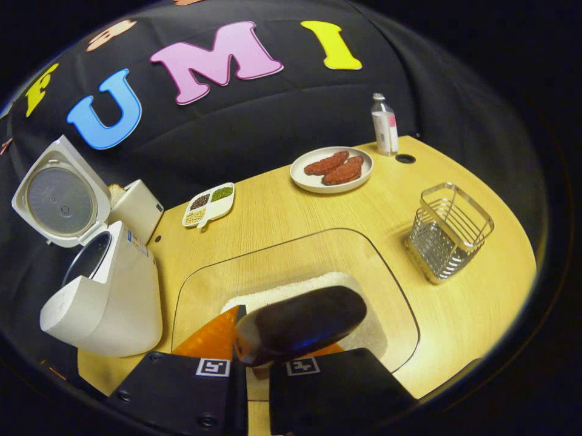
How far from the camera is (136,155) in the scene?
46.3 centimetres

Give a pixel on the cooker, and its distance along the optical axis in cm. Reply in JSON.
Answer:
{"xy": [108, 297], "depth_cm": 13.3}

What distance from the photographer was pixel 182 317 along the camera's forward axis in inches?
10.02

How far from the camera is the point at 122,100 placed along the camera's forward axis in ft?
1.036

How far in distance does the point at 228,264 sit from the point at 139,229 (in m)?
0.324

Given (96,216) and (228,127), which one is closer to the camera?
(96,216)

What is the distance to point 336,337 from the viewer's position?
0.241 feet

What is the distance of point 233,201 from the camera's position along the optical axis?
50.4 centimetres

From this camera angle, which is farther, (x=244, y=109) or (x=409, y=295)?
(x=244, y=109)

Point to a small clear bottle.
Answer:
(384, 124)

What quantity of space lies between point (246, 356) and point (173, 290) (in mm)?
336

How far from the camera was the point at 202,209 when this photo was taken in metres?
0.485

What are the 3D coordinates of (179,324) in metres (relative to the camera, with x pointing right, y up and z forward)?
(-0.179, -0.209, 0.243)

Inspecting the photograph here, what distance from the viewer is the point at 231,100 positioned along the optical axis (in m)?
0.468

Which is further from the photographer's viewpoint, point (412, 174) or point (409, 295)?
point (412, 174)

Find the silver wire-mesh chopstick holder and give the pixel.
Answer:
[448, 233]

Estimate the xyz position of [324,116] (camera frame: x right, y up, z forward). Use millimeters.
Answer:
(130, 390, 577)

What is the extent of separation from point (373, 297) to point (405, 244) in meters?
0.110

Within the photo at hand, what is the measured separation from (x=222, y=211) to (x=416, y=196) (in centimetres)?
45.2

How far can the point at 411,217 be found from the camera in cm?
31.2
